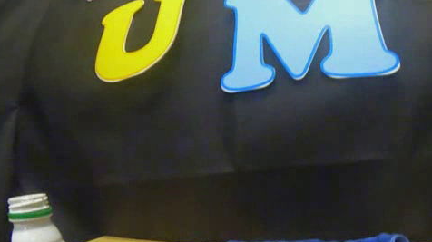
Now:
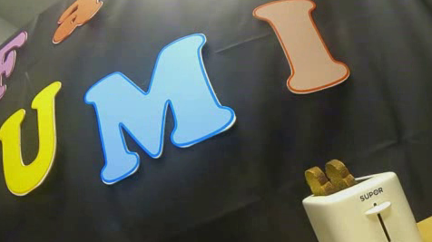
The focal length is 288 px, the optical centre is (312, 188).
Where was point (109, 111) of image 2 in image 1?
[252, 20]
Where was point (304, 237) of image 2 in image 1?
[425, 212]
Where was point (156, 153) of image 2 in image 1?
[298, 74]
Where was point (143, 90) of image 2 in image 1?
[300, 9]
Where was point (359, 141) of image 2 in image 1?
out of view
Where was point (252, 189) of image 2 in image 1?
[390, 146]
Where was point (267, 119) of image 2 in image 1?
[424, 80]
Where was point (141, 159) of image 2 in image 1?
[277, 76]
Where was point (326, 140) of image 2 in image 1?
out of view
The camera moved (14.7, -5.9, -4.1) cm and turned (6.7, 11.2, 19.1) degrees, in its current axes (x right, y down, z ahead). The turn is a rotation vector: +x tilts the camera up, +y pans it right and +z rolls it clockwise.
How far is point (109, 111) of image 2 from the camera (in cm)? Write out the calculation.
Match in image 1: (252, 20)
Lens distortion: too large to triangulate
Depth by eye ≈ 57.2 cm
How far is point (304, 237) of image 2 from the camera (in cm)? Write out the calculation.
Match in image 1: (425, 212)
Lens distortion: too large to triangulate
Depth by eye ≈ 62.9 cm
